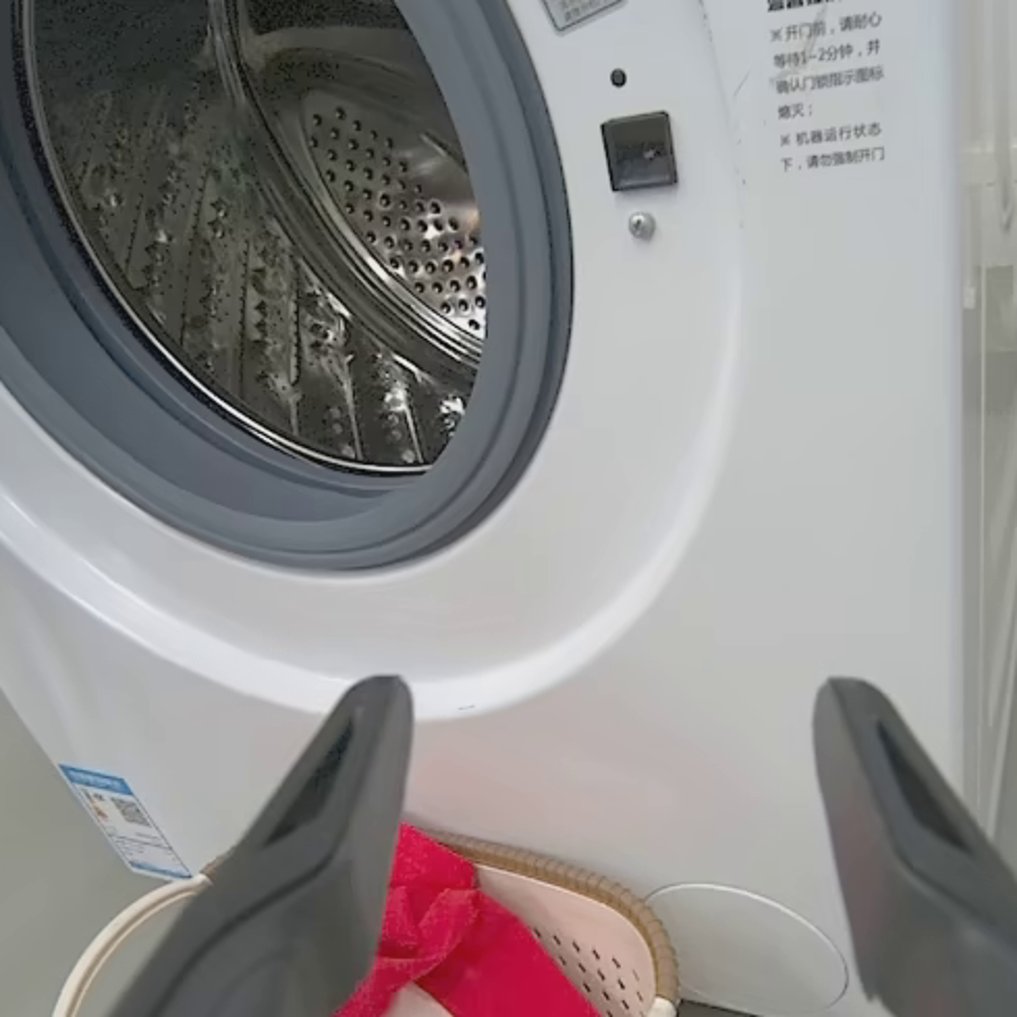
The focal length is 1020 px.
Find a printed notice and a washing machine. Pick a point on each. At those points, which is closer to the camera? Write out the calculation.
Printed notice: at (825, 28), depth ≈ 27.7 cm
Washing machine: at (216, 214), depth ≈ 77.6 cm
Depths: 27.7 < 77.6
Closer to the camera: printed notice
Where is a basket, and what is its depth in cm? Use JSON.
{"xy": [586, 914], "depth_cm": 53.6}
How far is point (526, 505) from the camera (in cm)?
44.3
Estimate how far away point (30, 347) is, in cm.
51.7
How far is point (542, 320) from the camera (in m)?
0.382
